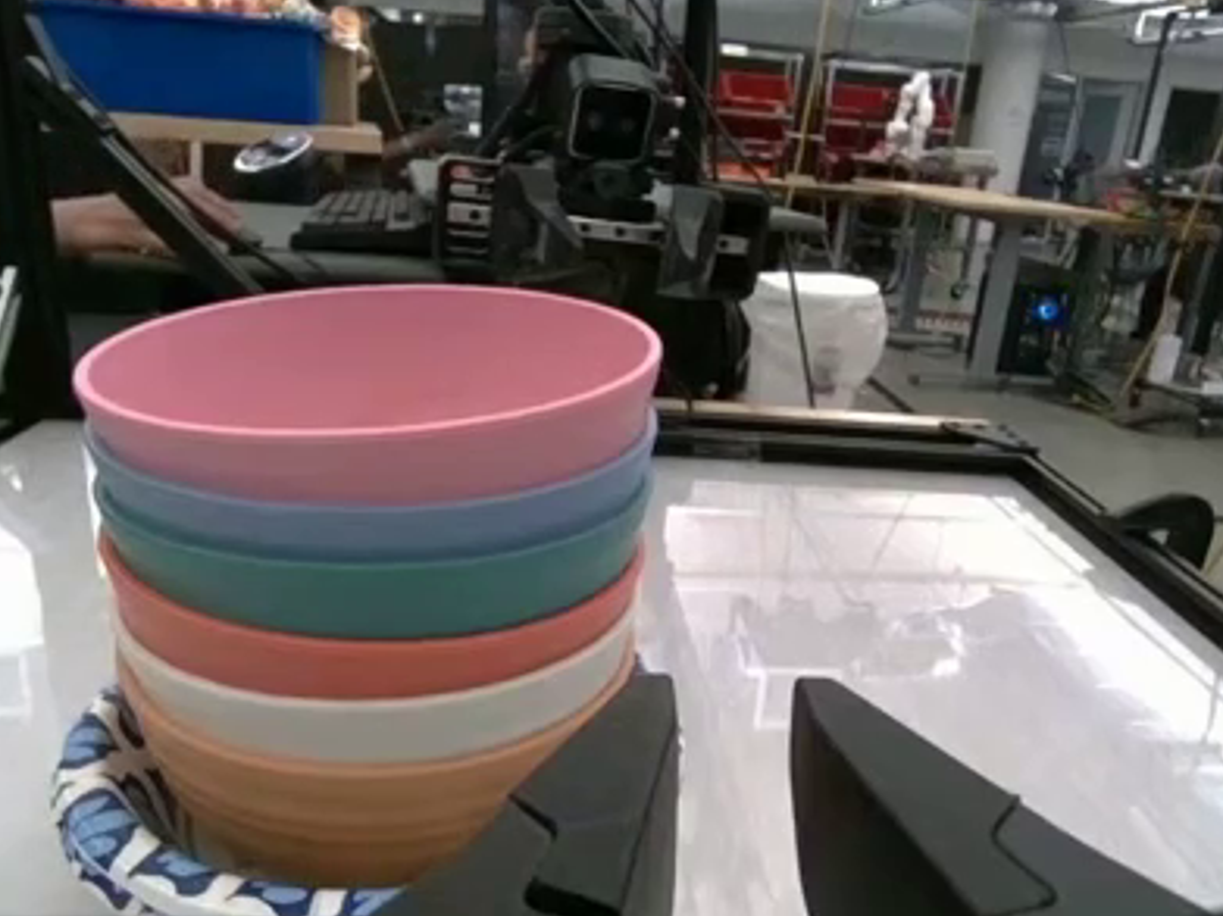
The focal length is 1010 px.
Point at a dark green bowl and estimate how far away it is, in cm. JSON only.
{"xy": [477, 592], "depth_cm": 23.3}
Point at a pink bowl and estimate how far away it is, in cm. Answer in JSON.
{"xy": [373, 392], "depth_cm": 33.7}
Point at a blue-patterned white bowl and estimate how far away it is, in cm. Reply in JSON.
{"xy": [151, 867], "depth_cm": 24.5}
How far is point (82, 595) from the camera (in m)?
0.51
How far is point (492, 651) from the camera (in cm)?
24.1
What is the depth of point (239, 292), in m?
0.72
